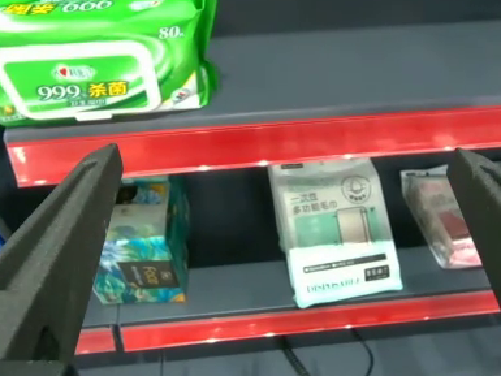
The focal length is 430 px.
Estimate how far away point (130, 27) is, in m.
0.301
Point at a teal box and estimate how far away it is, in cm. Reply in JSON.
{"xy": [142, 271], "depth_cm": 62.1}
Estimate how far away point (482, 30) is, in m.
0.462
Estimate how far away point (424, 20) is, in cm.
47.7
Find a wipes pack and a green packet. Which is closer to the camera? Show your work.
Wipes pack: at (332, 220), depth ~ 68.7 cm
Green packet: at (69, 50), depth ~ 30.4 cm
Depths: 30.4 < 68.7
Answer: green packet
